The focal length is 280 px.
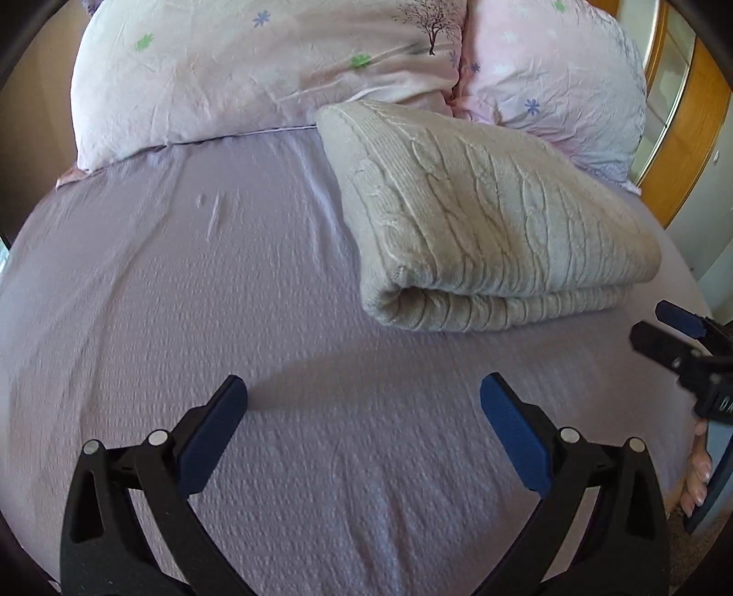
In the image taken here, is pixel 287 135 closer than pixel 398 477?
No

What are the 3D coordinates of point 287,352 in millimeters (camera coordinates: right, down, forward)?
(-35, 22, 121)

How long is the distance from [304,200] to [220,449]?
0.528ft

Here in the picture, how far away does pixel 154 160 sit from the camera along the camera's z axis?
0.698ft

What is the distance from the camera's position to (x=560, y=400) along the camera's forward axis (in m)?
0.118

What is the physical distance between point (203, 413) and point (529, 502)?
0.139 metres

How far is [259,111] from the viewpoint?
21.9 cm

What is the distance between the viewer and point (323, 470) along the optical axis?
0.307 ft

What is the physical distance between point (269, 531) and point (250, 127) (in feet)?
1.068

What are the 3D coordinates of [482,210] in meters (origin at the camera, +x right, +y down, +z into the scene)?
(0.050, -0.039, 0.108)

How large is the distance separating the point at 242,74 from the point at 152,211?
151mm

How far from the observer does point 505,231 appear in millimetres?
109

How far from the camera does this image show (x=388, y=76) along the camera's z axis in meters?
0.220

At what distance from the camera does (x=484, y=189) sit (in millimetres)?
109

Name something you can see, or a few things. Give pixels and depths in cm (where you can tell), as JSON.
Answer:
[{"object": "lilac bed sheet", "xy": [183, 294], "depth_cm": 13.1}, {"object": "cream cable-knit sweater", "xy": [486, 216]}]

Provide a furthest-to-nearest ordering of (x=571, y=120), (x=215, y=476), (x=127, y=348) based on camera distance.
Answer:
(x=571, y=120) > (x=127, y=348) > (x=215, y=476)

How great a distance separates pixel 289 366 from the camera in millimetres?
117
